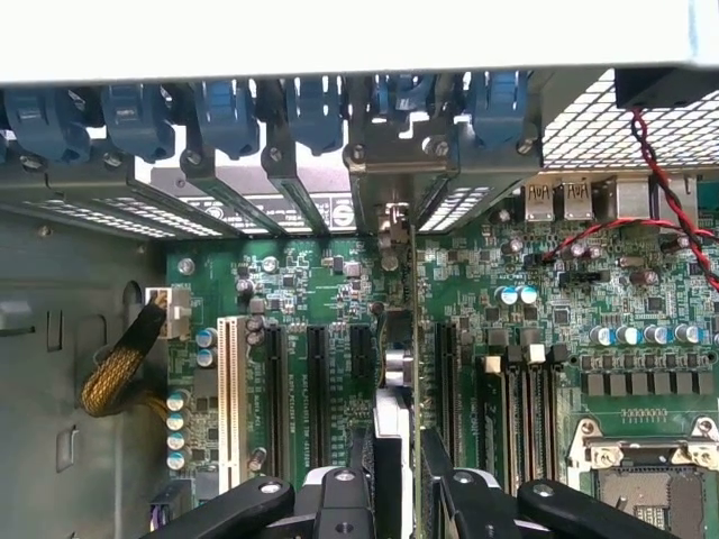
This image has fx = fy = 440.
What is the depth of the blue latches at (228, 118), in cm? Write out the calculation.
True span: about 1.2 cm
Edges: (199, 124), (254, 113)
Span in pixels = sqrt((254 - 199)^2 + (124 - 113)^2) = 56 px
Depth = focal length * true span / span in pixels = 440 * 1.2 / 56 = 9.4 cm
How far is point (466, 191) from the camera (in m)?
0.126
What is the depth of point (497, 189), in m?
0.127
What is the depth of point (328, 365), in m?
0.214
